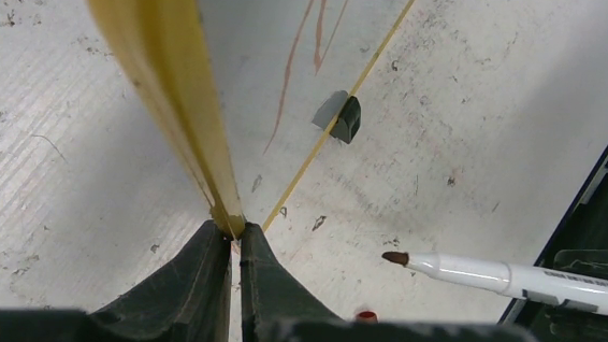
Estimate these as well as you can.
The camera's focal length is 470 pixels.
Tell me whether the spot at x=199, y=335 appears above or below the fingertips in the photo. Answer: In the photo, the spot at x=199, y=335 is below the fingertips.
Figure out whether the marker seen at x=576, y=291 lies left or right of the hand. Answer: That's right.
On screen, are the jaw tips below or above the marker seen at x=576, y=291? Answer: In the picture, the jaw tips are above the marker seen at x=576, y=291.
